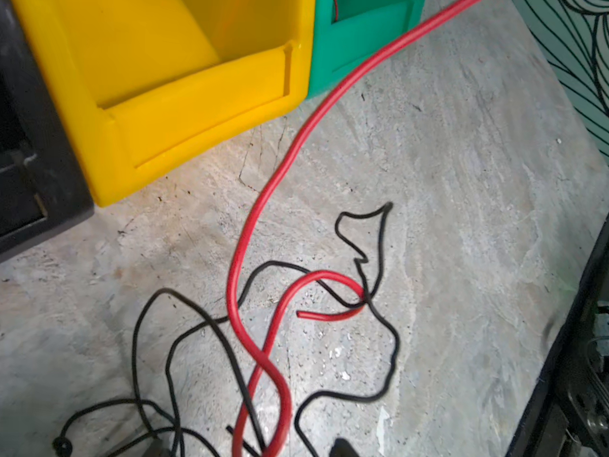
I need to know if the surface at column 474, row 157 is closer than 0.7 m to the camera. yes
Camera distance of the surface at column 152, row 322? roughly 0.133 m
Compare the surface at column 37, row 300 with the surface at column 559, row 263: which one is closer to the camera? the surface at column 37, row 300
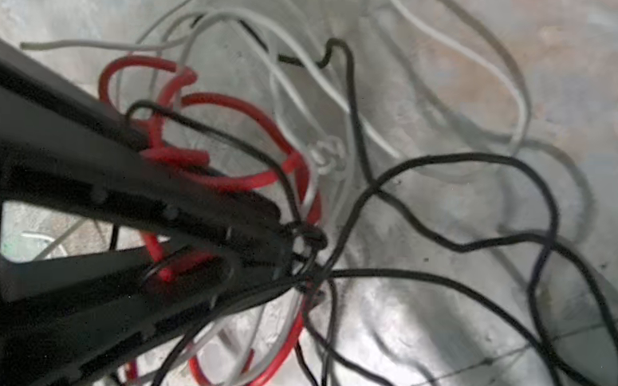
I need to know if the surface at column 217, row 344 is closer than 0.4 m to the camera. yes
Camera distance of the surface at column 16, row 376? roughly 0.100 m
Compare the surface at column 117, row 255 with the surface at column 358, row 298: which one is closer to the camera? the surface at column 117, row 255
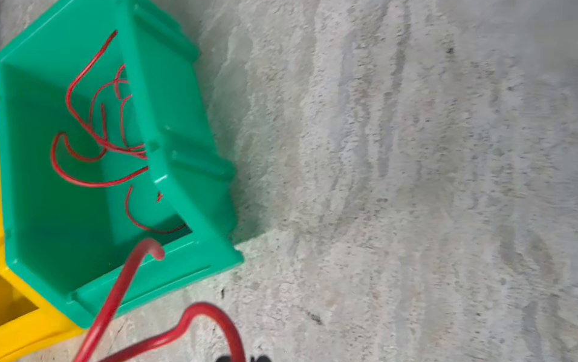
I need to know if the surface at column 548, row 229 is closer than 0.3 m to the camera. yes
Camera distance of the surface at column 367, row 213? roughly 0.226 m
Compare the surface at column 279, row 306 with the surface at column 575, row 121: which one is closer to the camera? the surface at column 575, row 121
